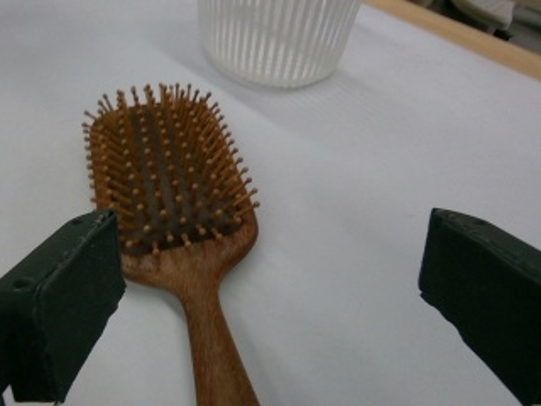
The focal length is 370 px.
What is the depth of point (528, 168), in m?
0.259
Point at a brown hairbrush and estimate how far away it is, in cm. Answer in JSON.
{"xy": [164, 173], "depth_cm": 20.7}
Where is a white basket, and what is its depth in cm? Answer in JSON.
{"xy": [274, 39], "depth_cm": 26.0}
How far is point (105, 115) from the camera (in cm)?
23.5
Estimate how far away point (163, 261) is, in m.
0.183
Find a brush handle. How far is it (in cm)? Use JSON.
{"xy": [224, 388], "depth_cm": 14.6}
